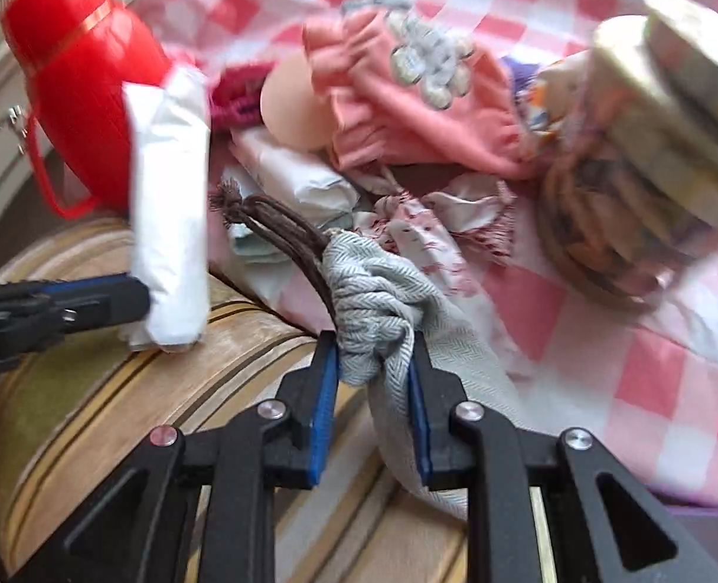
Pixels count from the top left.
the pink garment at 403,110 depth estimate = 19.9 cm
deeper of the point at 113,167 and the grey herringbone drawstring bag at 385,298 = the point at 113,167
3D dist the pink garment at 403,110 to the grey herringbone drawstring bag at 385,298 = 14.4 cm
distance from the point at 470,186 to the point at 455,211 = 2.5 cm
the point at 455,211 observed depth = 23.2 cm
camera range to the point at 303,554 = 11.6 cm
